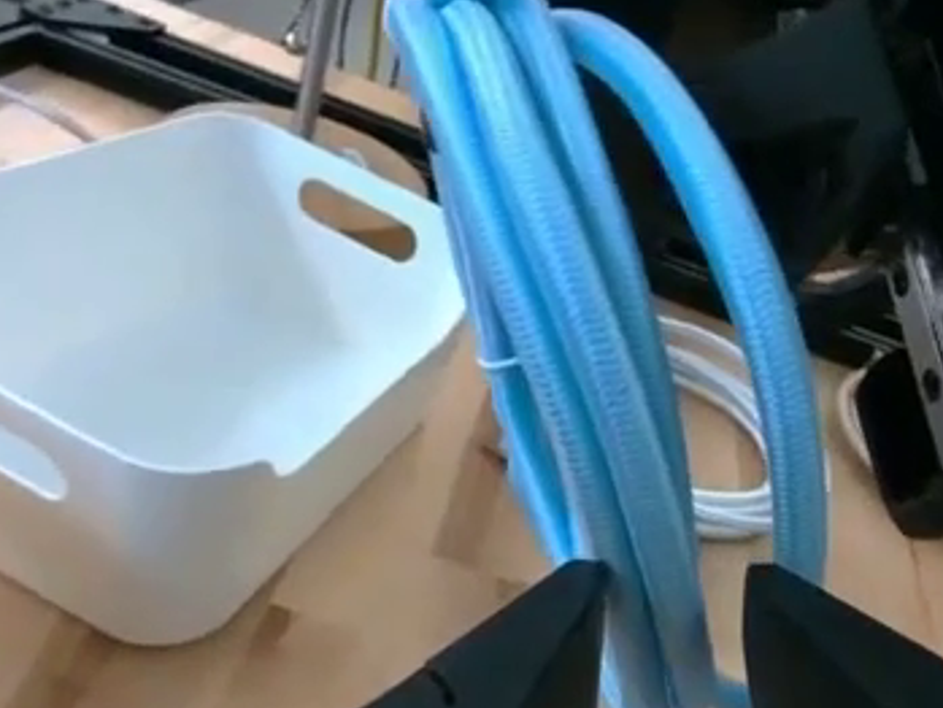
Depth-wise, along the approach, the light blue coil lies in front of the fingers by 0.013 meters.
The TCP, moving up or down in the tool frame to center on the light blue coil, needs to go 0.064 meters up.
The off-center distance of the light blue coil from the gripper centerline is 0.018 meters to the left.
